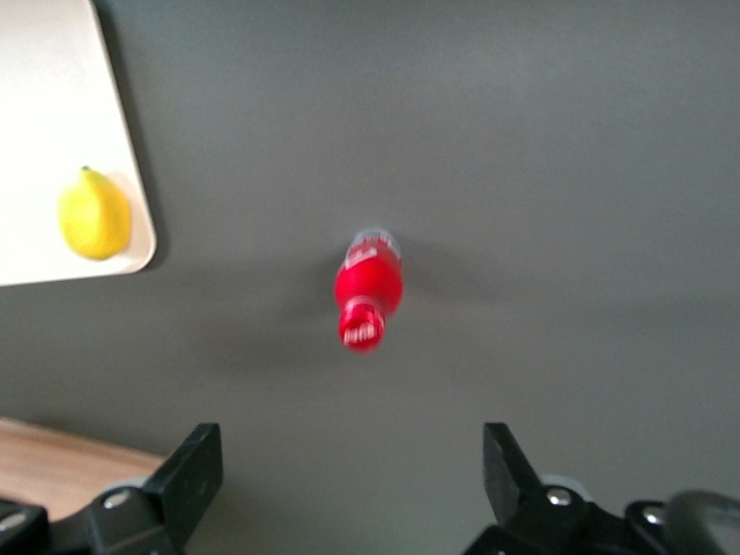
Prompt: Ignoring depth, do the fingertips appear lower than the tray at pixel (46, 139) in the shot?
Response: yes

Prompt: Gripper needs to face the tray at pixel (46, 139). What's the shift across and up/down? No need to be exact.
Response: left 293 mm, up 147 mm

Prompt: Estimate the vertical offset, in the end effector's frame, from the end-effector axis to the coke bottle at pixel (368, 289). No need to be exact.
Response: up 28 mm

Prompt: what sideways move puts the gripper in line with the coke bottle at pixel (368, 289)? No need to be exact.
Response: right 4 mm

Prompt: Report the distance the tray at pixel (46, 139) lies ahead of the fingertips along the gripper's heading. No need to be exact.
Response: 269 mm

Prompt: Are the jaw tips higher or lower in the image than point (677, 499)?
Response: higher

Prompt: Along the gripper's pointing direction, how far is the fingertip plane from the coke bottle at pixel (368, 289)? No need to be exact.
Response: 141 mm

